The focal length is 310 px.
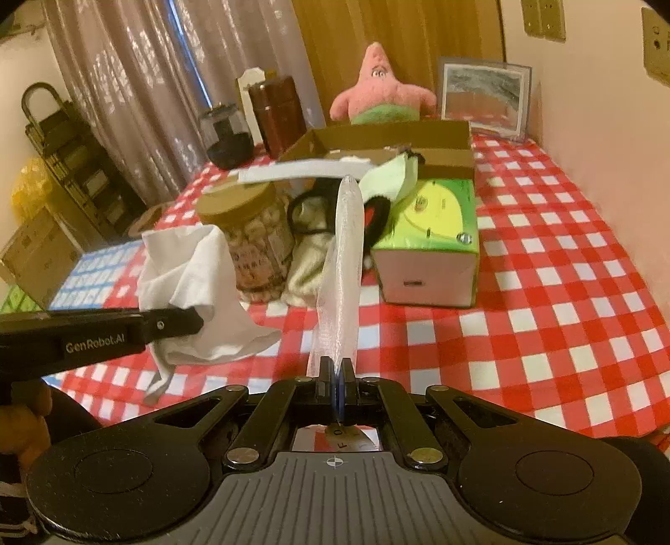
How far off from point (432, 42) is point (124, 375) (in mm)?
916

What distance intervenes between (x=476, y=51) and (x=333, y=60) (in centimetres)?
36.5

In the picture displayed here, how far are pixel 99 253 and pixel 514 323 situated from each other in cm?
176.9

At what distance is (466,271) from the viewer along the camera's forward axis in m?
0.264

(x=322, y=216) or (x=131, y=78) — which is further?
(x=131, y=78)

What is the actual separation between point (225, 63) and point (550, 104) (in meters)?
1.613

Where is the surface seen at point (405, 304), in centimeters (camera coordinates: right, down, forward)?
(7.6, 1.5, 32.7)

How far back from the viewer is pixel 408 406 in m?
0.077

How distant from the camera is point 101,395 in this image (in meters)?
0.324

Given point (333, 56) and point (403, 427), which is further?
point (333, 56)

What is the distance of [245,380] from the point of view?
0.310m

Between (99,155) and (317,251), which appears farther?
(99,155)

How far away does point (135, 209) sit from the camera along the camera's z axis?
208.9 centimetres

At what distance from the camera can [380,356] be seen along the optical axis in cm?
29.2

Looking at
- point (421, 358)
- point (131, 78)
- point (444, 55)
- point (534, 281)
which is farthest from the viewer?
point (131, 78)

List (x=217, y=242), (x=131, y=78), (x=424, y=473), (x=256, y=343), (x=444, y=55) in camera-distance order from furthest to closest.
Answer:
(x=131, y=78)
(x=444, y=55)
(x=256, y=343)
(x=217, y=242)
(x=424, y=473)

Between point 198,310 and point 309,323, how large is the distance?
0.171 meters

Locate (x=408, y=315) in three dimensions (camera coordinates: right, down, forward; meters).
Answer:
(0.077, 0.026, 0.318)

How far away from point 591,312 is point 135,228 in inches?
96.84

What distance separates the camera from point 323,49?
610 mm

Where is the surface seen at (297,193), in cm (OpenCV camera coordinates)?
(-4.3, -11.1, 34.6)

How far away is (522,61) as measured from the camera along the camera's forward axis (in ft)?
1.530

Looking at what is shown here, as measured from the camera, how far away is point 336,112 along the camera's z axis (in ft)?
2.066
